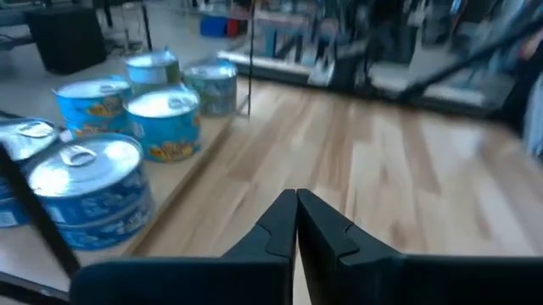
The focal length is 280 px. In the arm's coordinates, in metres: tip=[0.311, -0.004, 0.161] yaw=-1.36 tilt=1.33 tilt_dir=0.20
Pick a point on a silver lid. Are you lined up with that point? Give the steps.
Silver lid: pixel (166, 102)
Going straight down, the gripper lands: below the picture
Gap right in the picture ≈ -0.135 m
Gap up in the picture ≈ 0.222 m
Picture right, in the arm's axes = (cos(yaw), sin(yaw)) = (cos(-1.36), sin(-1.36)) = (0.209, -0.978)
Picture up, in the arm's axes = (-sin(yaw), cos(yaw)) = (0.978, 0.209)
Move = gap right × picture right + gap up × picture up = -0.135 × (0.209, -0.978) + 0.222 × (0.978, 0.209) = (0.189, 0.178) m
Goal = tip + move = (0.311, -0.004) + (0.189, 0.178) = (0.500, 0.174) m
Length of the move = √(0.189² + 0.178²) = 0.260 m
Lined up (within 0.02 m)? 0.260 ≥ 0.02, so no
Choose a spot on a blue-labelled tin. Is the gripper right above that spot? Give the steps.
Blue-labelled tin: pixel (87, 180)
Going straight down, the gripper lands: below the picture
Gap right in the picture ≈ -0.148 m
Gap up in the picture ≈ 0.080 m
Picture right, in the arm's axes = (cos(yaw), sin(yaw)) = (cos(-1.36), sin(-1.36)) = (0.209, -0.978)
Picture up, in the arm's axes = (-sin(yaw), cos(yaw)) = (0.978, 0.209)
Move = gap right × picture right + gap up × picture up = -0.148 × (0.209, -0.978) + 0.080 × (0.978, 0.209) = (0.047, 0.161) m
Goal = tip + move = (0.311, -0.004) + (0.047, 0.161) = (0.358, 0.157) m
Length of the move = √(0.047² + 0.161²) = 0.168 m
Lined up (within 0.02 m)? 0.168 ≥ 0.02, so no
